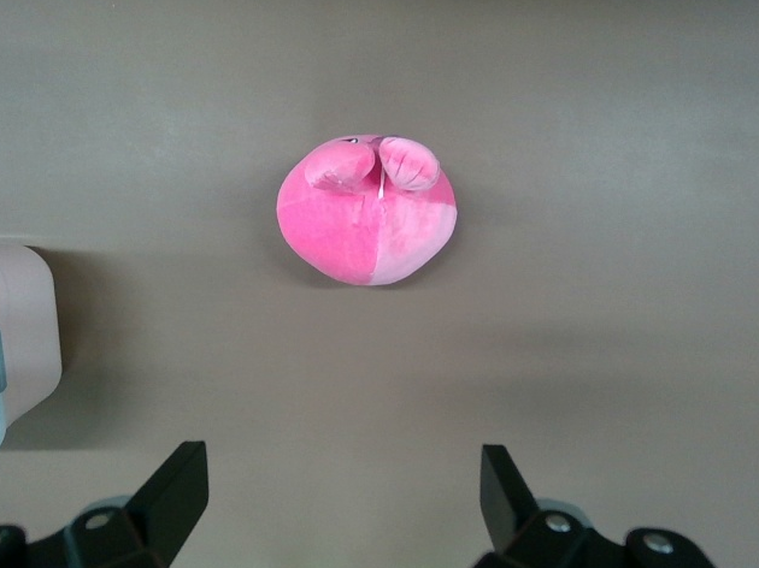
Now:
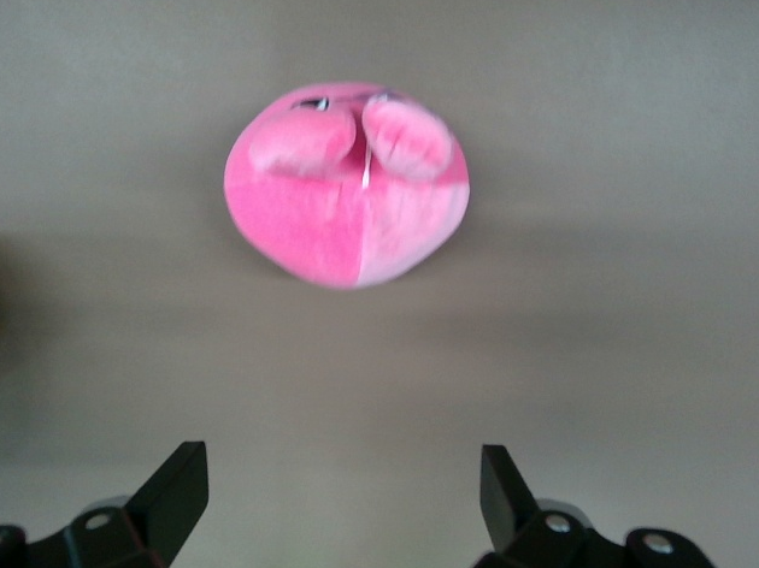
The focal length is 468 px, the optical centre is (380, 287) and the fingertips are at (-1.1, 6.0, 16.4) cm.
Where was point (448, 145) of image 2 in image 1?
[435, 165]
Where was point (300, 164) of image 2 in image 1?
[339, 177]
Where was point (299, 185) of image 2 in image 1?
[335, 199]
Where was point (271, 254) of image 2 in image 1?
[309, 256]
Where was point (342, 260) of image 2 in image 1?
[364, 252]
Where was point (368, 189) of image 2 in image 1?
[382, 199]
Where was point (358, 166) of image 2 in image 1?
[376, 184]
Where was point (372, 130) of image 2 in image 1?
[386, 157]
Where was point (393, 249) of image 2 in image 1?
[400, 246]
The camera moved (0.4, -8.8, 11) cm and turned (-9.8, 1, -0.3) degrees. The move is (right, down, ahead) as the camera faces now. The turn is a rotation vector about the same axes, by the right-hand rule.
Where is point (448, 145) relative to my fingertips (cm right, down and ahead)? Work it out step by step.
Same point in image 1: (435, 165)
Lens distortion: small
With the camera's turn undone = (435, 165) rotated by (9.8, -1, 0.3) degrees = (431, 75)
Parallax in y = 75 - 145 = -70 px
Pixels from centre = 75 - 287 = -212 px
Depth = (focal length · move down - pixels from centre · move ahead) / parallax = (468 · (-8.8) - (-212) · 11) / (-70) = (-4118.4 - (-2332)) / (-70) = -1786.4 / (-70) = 25.5 cm
Right of the camera = (x - centre x) · depth / focal length = (448 - 380) · 25.5 / 468 = 3.7 cm
Down from the camera = (y - centre y) · depth / focal length = (145 - 287) · 25.5 / 468 = -7.7 cm
From the fingertips = (right, down, depth) - fingertips = (3.7, -7.7, 25.5) - (-1.1, 6.0, 16.4) = (4.8, -13.7, 9.1) cm
Would the fingertips close on that exact spot? no
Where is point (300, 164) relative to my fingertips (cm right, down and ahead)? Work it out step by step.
Same point in image 1: (339, 177)
Lens distortion: small
With the camera's turn undone = (339, 177) rotated by (9.8, -1, 0.3) degrees = (329, 88)
Parallax in y = 88 - 164 = -76 px
Pixels from centre = 88 - 287 = -199 px
Depth = (focal length · move down - pixels from centre · move ahead) / parallax = (468 · (-8.8) - (-199) · 11) / (-76) = (-4118.4 - (-2189)) / (-76) = -1929.4 / (-76) = 25.4 cm
Right of the camera = (x - centre x) · depth / focal length = (300 - 380) · 25.4 / 468 = -4.3 cm
Down from the camera = (y - centre y) · depth / focal length = (164 - 287) · 25.4 / 468 = -6.7 cm
From the fingertips = (right, down, depth) - fingertips = (-4.3, -6.7, 25.4) - (-1.1, 6.0, 16.4) = (-3.2, -12.7, 9.0) cm
Would the fingertips close on that exact spot? no
